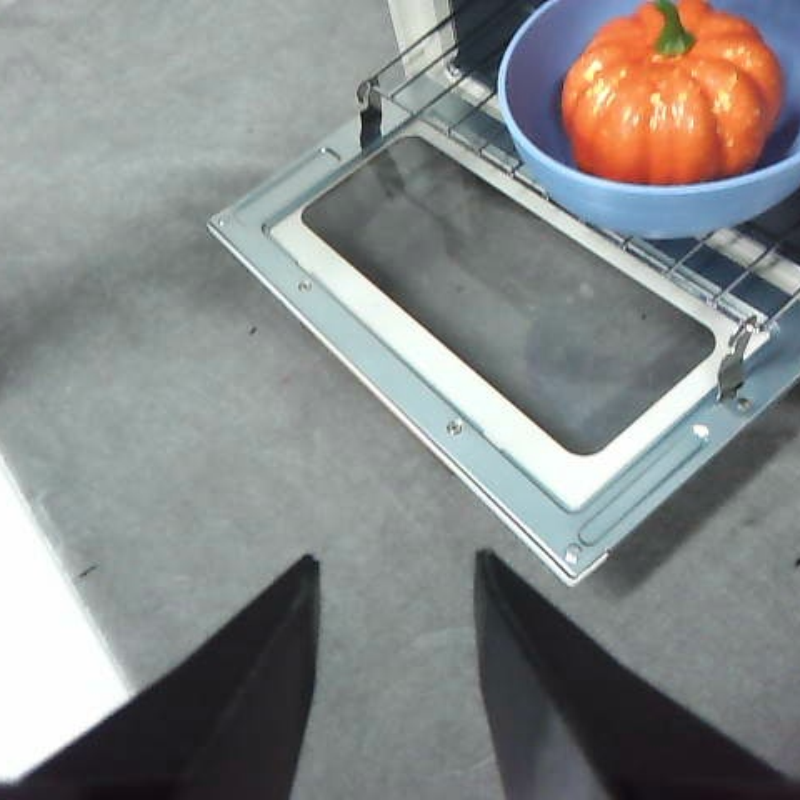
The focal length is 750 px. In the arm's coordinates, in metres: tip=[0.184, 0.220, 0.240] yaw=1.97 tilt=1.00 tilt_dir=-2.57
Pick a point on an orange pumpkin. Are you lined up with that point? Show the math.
Orange pumpkin: pixel (670, 92)
Where the gripper would land if lowered vertically: (524, 781)
Error right in the image ≈ 0.085 m
Error up in the image ≈ 0.206 m
Image right, in the arm's axes = (cos(yaw), sin(yaw)) = (cos(1.97), sin(1.97)) = (-0.389, 0.921)
Image up, in the arm's axes = (-sin(yaw), cos(yaw)) = (-0.921, -0.389)
Move = error right × image right + error up × image up = 0.085 × (-0.389, 0.921) + 0.206 × (-0.921, -0.389) = (-0.223, -0.002) m
New position = tip + move = (0.184, 0.220) + (-0.223, -0.002) = (-0.039, 0.218) m
Length of the move = √((-0.223)² + (-0.002)²) = 0.223 m
Lined up (within 0.02 m)? 0.223 ≥ 0.02, so no
